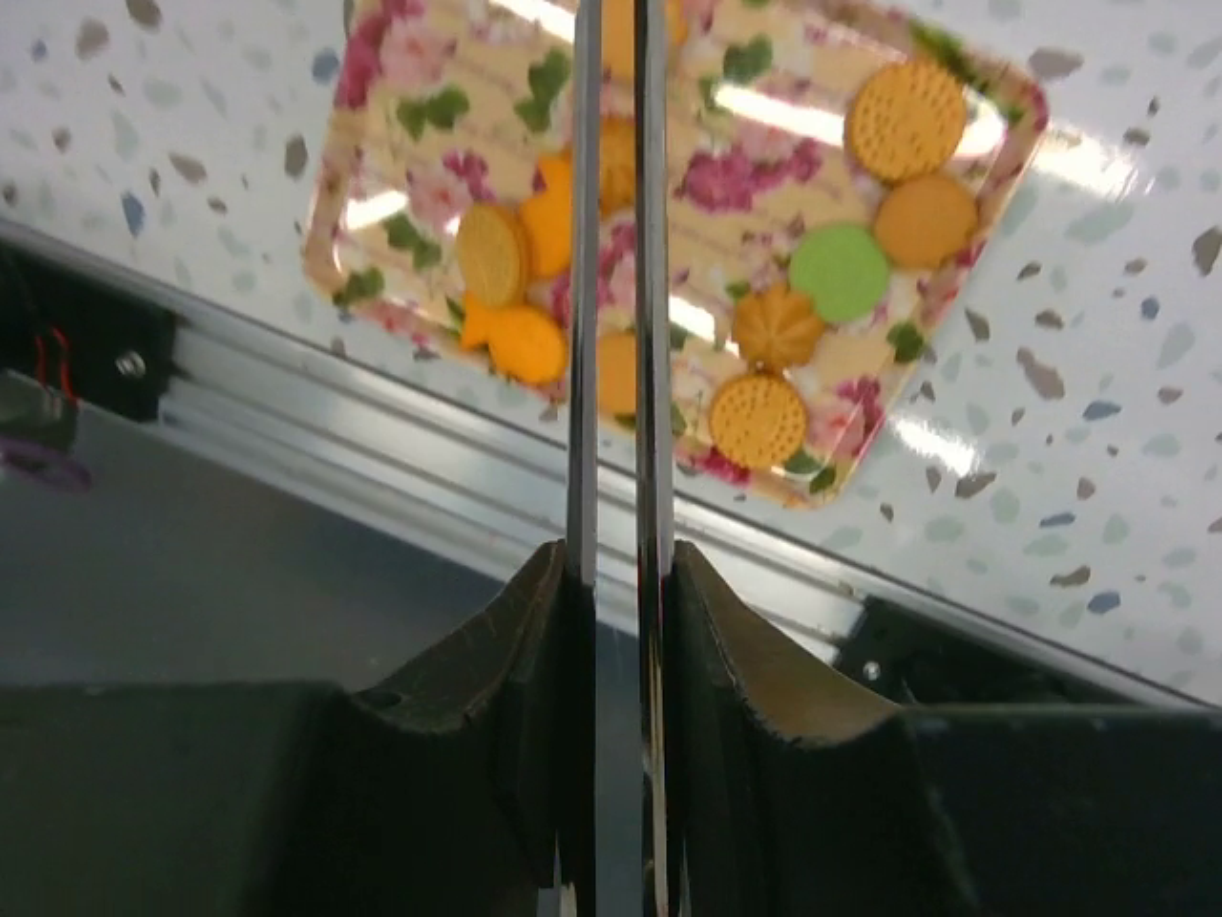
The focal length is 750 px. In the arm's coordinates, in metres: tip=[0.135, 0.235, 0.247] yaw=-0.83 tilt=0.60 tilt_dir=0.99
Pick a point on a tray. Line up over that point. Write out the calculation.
Tray: pixel (451, 96)
Where the gripper would land: (706, 367)
Offset right in the image ≈ -0.121 m
Offset up in the image ≈ 0.126 m
Image right, in the arm's axes = (cos(yaw), sin(yaw)) = (cos(-0.83), sin(-0.83)) = (0.675, -0.738)
Image up, in the arm's axes = (-sin(yaw), cos(yaw)) = (0.738, 0.675)
Move = offset right * image right + offset up * image up = -0.121 * (0.675, -0.738) + 0.126 * (0.738, 0.675) = (0.011, 0.174) m
New position = tip + move = (0.135, 0.235) + (0.011, 0.174) = (0.146, 0.409) m
Distance to move = sqrt(0.011^2 + 0.174^2) = 0.174 m
Lined up already (within 0.02 m)? 0.174 >= 0.02, so no
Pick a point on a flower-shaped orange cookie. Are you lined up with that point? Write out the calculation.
Flower-shaped orange cookie: pixel (778, 329)
Where the gripper would land: (706, 367)
Offset right in the image ≈ 0.034 m
Offset up in the image ≈ 0.022 m
Image right, in the arm's axes = (cos(yaw), sin(yaw)) = (cos(-0.83), sin(-0.83)) = (0.675, -0.738)
Image up, in the arm's axes = (-sin(yaw), cos(yaw)) = (0.738, 0.675)
Move = offset right * image right + offset up * image up = 0.034 * (0.675, -0.738) + 0.022 * (0.738, 0.675) = (0.039, -0.010) m
New position = tip + move = (0.135, 0.235) + (0.039, -0.010) = (0.174, 0.225) m
Distance to move = sqrt(0.039^2 + (-0.010)^2) = 0.040 m
Lined up (within 0.02 m)? 0.040 >= 0.02, so no
